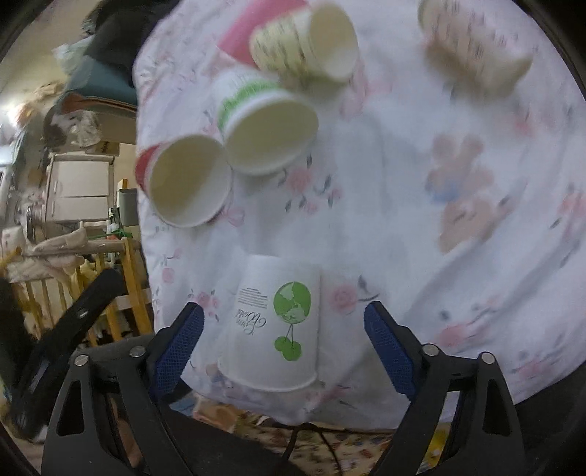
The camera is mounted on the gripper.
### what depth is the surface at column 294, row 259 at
approximately 17.8 cm

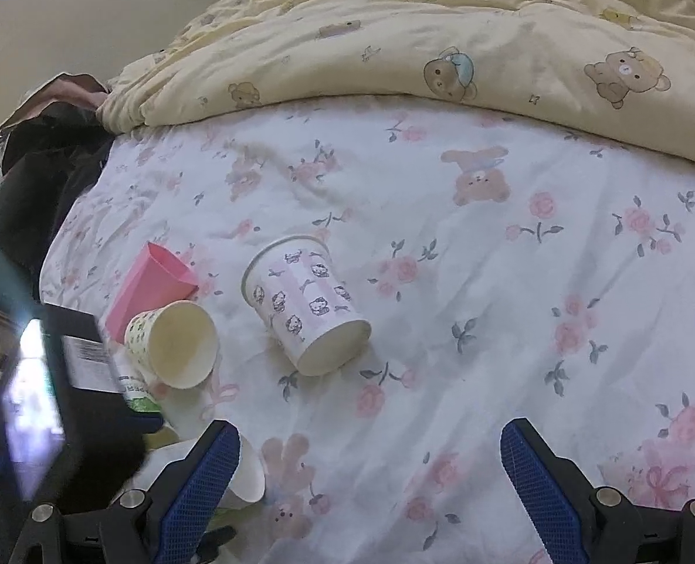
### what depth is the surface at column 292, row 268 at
approximately 22.1 cm

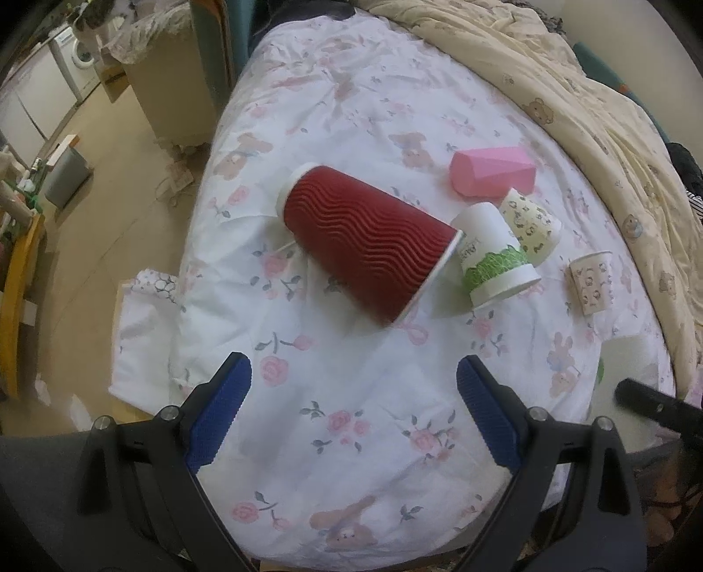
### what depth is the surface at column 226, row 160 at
approximately 23.4 cm

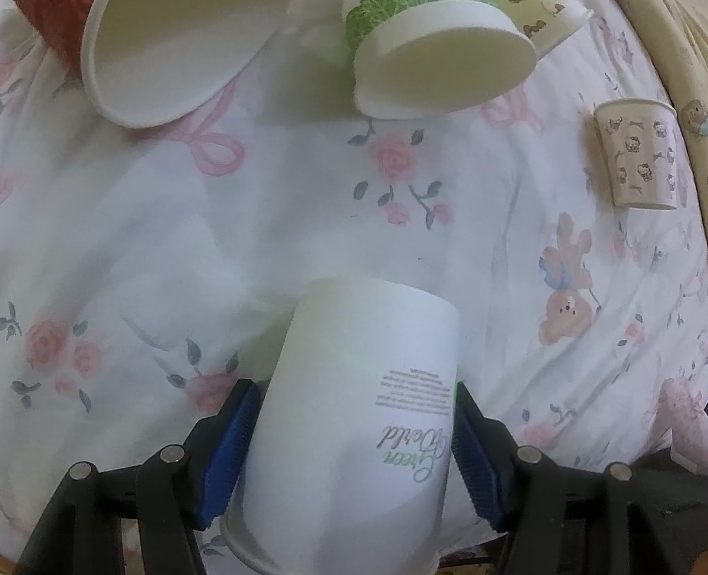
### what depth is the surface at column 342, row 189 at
approximately 12.9 cm

